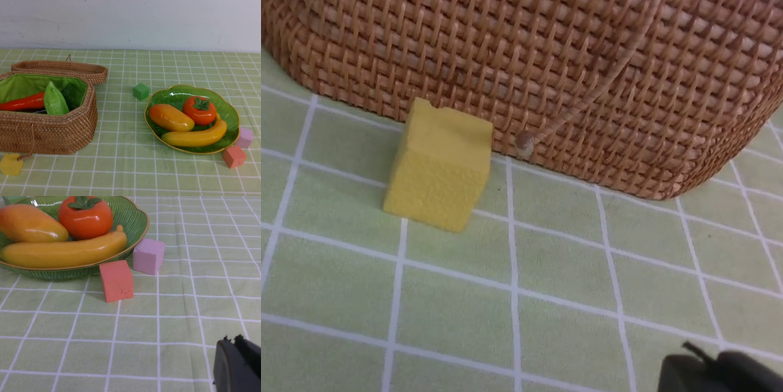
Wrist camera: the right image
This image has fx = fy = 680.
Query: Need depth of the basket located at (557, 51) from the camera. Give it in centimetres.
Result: 28.4 cm
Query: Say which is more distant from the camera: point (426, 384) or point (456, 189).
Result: Point (456, 189)
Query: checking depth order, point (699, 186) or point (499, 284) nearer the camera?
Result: Point (499, 284)
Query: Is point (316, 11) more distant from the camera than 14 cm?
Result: Yep
